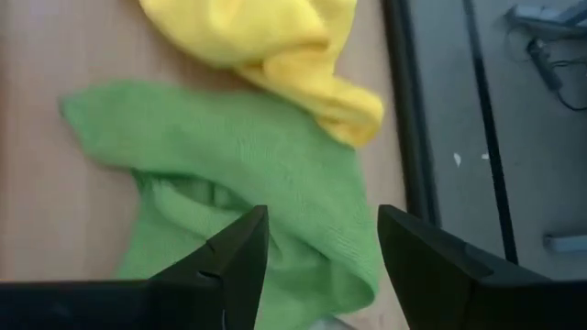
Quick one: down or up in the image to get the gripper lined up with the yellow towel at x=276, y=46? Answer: up
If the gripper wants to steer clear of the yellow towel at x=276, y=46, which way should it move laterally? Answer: right
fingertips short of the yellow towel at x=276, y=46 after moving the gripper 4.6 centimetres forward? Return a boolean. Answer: true
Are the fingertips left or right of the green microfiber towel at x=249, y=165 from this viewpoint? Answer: right
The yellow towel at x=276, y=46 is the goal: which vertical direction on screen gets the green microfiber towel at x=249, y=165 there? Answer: up
